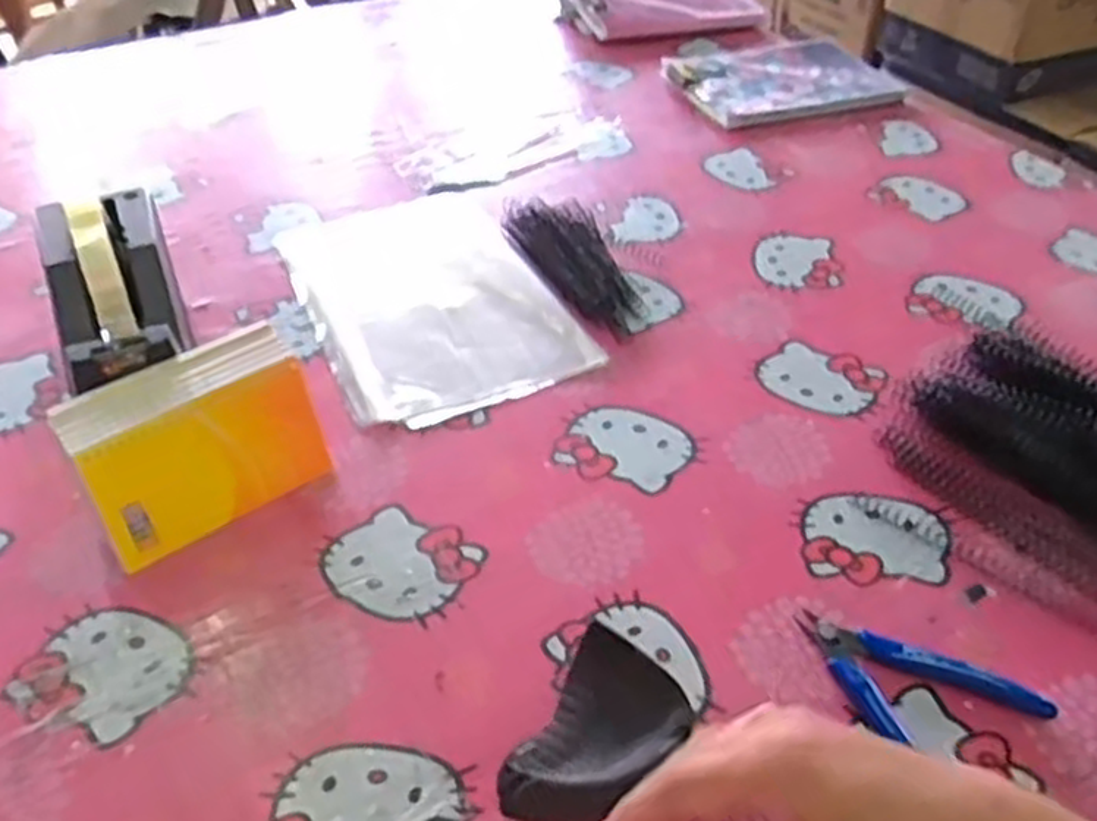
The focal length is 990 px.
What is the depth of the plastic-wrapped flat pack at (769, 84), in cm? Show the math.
Edges: (662, 59), (906, 90)
True span ≈ 26.8 cm
Span in pixels = √((906 − 662)² + (90 − 59)²) = 246 px
Depth = focal length × true span / span in pixels = 990 × 26.8 / 246 = 107.9 cm
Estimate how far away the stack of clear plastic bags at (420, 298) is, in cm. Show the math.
Edges: (349, 411), (577, 320)
True span ≈ 18.7 cm
Span in pixels = √((577 − 349)² + (411 − 320)²) = 245 px
Depth = focal length × true span / span in pixels = 990 × 18.7 / 245 = 75.6 cm
